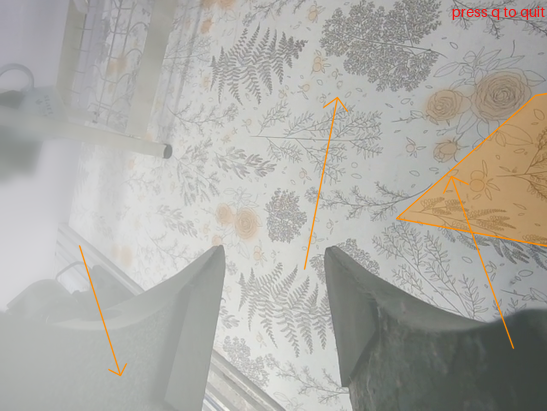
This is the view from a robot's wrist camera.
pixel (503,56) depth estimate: 26.1 cm
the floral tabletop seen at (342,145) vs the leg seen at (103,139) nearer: the floral tabletop
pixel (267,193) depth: 40.1 cm
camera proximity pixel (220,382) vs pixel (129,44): pixel (220,382)
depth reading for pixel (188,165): 49.1 cm
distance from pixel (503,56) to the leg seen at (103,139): 44.5 cm
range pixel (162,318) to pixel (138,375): 1.4 cm
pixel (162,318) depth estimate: 7.3 cm
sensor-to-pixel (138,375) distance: 6.0 cm
